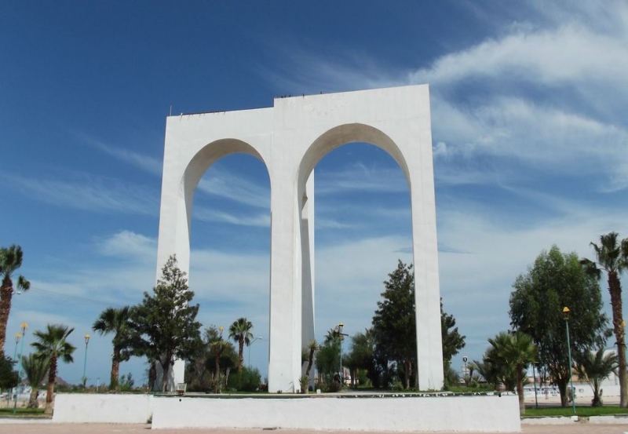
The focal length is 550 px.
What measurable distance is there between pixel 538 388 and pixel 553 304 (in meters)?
28.7

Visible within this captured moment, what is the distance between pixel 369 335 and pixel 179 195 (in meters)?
21.9

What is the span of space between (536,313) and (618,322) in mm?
3629

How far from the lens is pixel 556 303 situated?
2445 centimetres

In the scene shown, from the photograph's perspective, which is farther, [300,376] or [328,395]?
[300,376]

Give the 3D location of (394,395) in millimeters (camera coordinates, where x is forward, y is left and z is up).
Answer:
(13812, -2012, -4456)

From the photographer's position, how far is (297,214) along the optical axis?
22281 mm

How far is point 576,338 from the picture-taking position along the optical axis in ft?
80.4

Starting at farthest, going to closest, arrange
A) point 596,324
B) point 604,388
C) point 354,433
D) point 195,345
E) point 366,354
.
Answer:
point 604,388 → point 366,354 → point 596,324 → point 195,345 → point 354,433

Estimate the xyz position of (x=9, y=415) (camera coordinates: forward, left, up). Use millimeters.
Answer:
(18125, 9981, -6517)

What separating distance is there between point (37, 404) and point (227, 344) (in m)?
8.72

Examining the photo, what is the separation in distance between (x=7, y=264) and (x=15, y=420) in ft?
26.5

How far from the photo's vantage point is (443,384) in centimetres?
1894

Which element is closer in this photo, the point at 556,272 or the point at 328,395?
the point at 328,395

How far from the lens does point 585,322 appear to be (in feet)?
80.2

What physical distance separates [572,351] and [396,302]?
7957mm

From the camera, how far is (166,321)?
1956 centimetres

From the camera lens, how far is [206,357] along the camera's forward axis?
29.8 meters

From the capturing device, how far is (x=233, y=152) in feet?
81.1

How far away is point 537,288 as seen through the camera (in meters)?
25.6

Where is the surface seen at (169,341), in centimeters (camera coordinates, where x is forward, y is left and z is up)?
(1966, 515, -441)

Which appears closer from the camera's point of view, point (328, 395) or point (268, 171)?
point (328, 395)

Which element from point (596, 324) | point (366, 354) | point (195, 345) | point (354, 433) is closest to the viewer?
point (354, 433)
